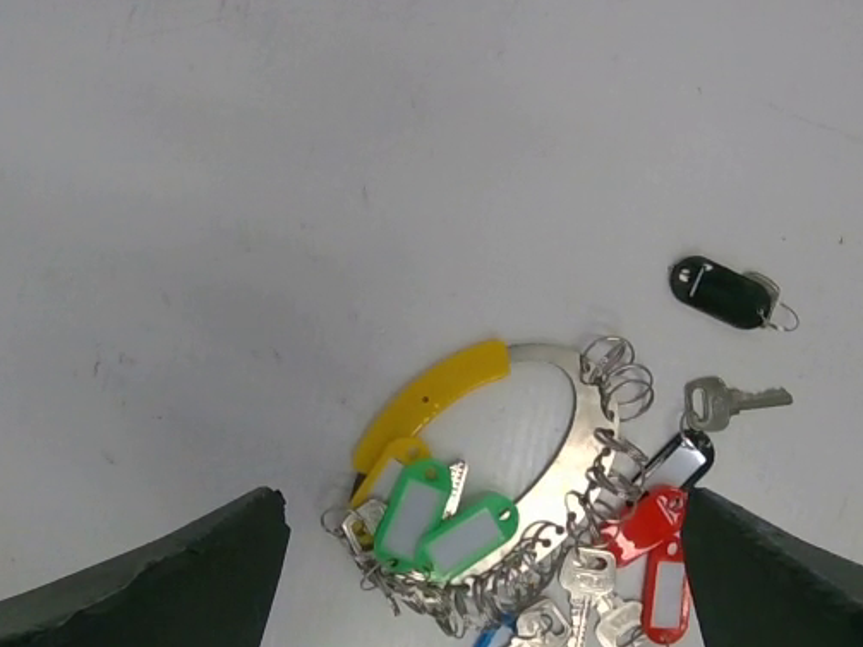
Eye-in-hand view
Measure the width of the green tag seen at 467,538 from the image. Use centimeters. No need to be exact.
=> 2
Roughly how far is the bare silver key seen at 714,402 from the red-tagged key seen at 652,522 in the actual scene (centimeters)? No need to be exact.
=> 6
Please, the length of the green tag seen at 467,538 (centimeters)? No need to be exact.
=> 5
